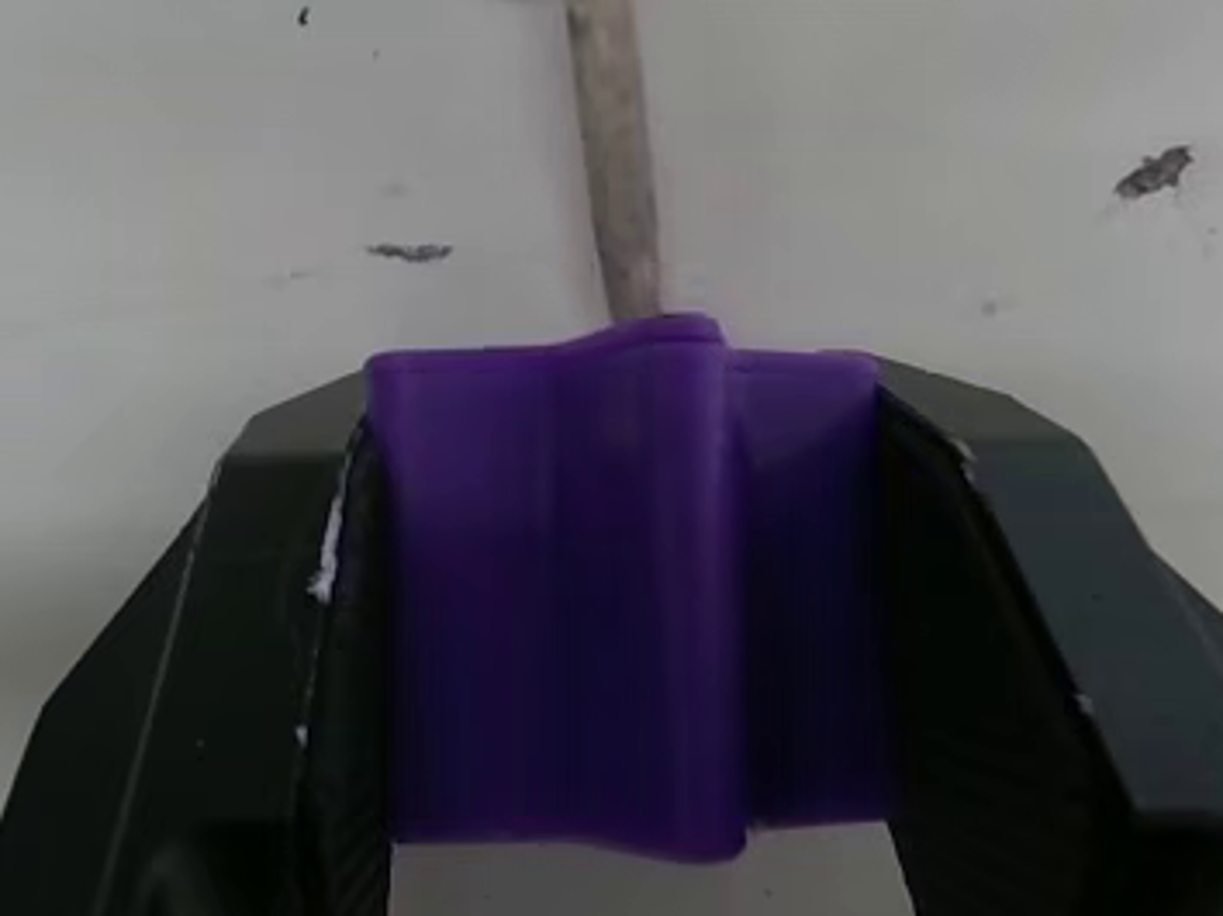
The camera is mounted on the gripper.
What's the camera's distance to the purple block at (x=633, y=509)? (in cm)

7.6

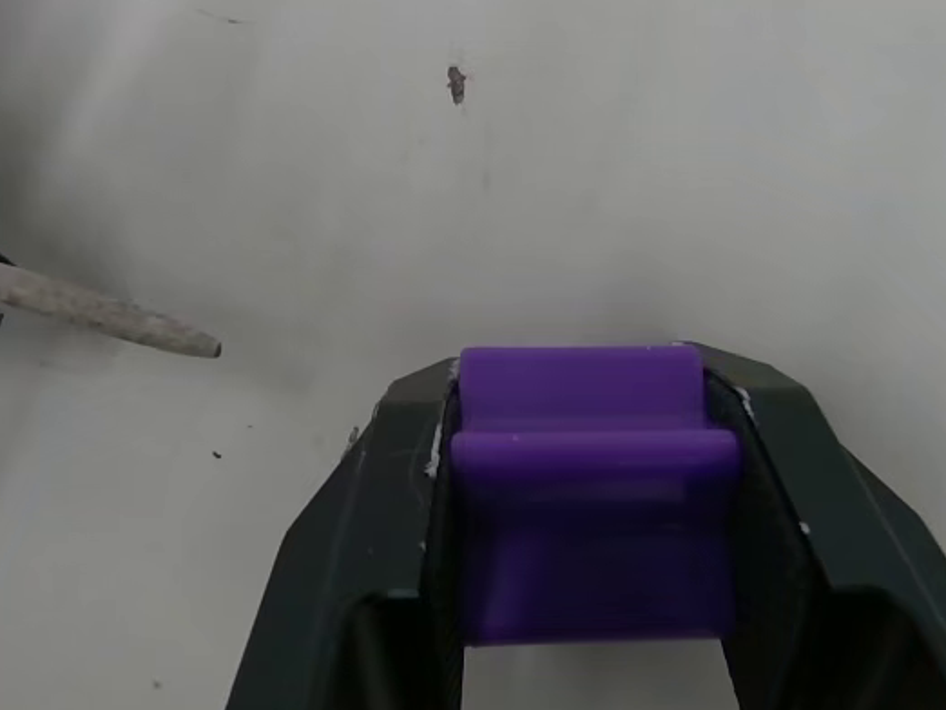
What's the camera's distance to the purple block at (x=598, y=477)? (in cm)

7.1

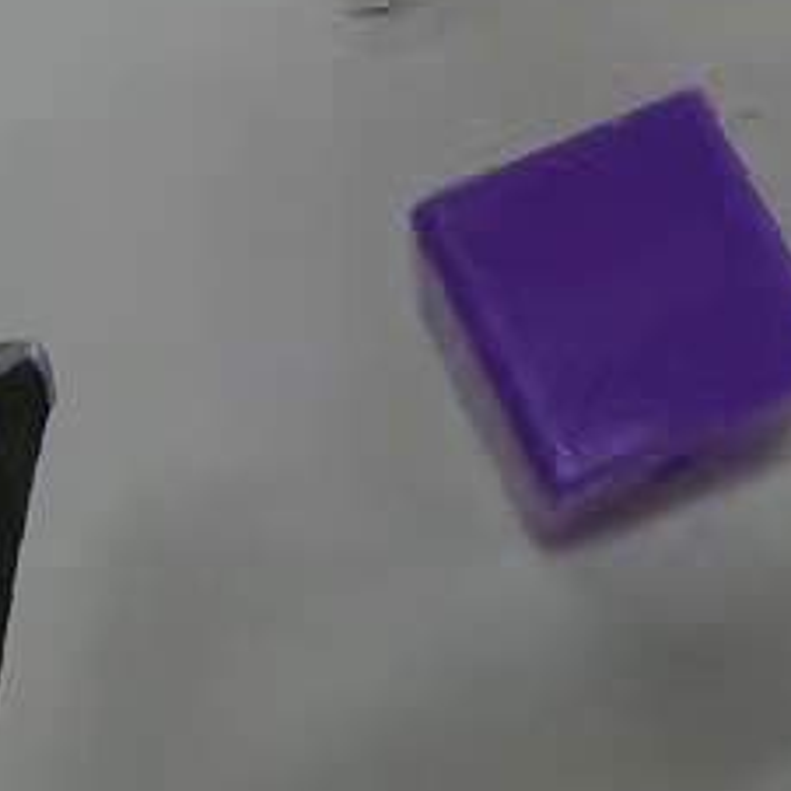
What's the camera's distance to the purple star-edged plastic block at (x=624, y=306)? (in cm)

11.9

